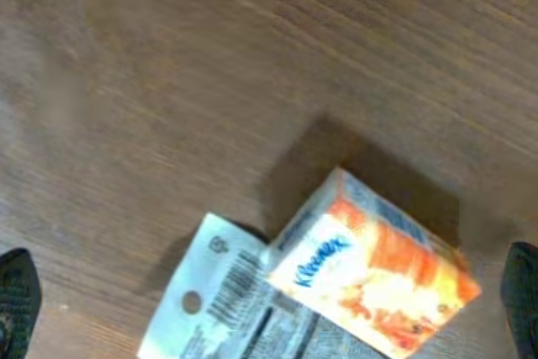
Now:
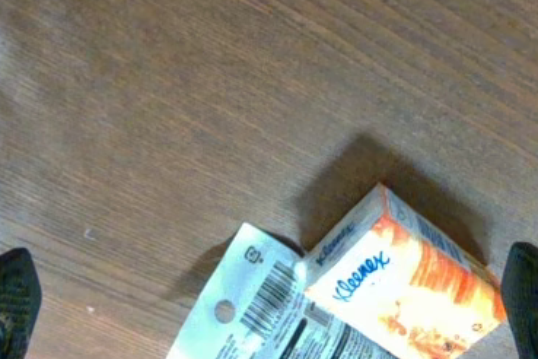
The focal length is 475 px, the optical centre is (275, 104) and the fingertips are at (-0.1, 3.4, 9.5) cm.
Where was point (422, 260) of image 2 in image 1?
[380, 241]
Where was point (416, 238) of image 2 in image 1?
[372, 219]
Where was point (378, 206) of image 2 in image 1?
[333, 189]
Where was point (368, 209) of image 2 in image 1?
[325, 192]
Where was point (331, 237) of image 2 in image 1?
[293, 222]
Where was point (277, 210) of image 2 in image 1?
[240, 199]
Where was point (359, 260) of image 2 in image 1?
[317, 244]
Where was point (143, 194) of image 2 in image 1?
[106, 188]
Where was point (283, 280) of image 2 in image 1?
[248, 269]
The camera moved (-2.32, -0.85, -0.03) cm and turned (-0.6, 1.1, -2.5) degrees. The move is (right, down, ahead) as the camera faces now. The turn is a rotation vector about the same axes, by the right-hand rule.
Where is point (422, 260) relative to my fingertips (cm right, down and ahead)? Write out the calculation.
Same point in image 1: (380, 241)
Lens distortion: small
Without the rotation = (380, 241) rotated by (0.6, -1.1, 2.5) degrees = (364, 239)
Disparity in x = 364 - 422 = -58 px
Pixels from centre = 364 - 275 = 89 px
Depth = (focal length * move right - pixels from centre * move ahead) / disparity = (475 * (-2.32) - 89 * (-0.03)) / (-58) = (-1102 - (-2.67)) / (-58) = -1099.33 / (-58) = 19.0 cm
Right of the camera = (x - centre x) * depth / focal length = (422 - 275) * 19.0 / 475 = 5.9 cm
Down from the camera = (y - centre y) * depth / focal length = (260 - 104) * 19.0 / 475 = 6.2 cm
From the fingertips = (right, down, depth) - fingertips = (5.9, 6.2, 19.0) - (-0.1, 3.4, 9.5) = (6.0, 2.8, 9.5) cm
If I closed now, would that point be between the fingertips? no
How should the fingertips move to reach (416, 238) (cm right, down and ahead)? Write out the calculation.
Same point in image 1: (372, 219)
Lens distortion: small
Without the rotation = (372, 219) rotated by (0.6, -1.1, 2.5) degrees = (357, 217)
Disparity in x = 357 - 416 = -59 px
Pixels from centre = 357 - 275 = 82 px
Depth = (focal length * move right - pixels from centre * move ahead) / disparity = (475 * (-2.32) - 82 * (-0.03)) / (-59) = (-1102 - (-2.46)) / (-59) = -1099.54 / (-59) = 18.6 cm
Right of the camera = (x - centre x) * depth / focal length = (416 - 275) * 18.6 / 475 = 5.5 cm
Down from the camera = (y - centre y) * depth / focal length = (238 - 104) * 18.6 / 475 = 5.2 cm
From the fingertips = (right, down, depth) - fingertips = (5.5, 5.2, 18.6) - (-0.1, 3.4, 9.5) = (5.6, 1.8, 9.1) cm
If I closed now, would that point be between the fingertips? no
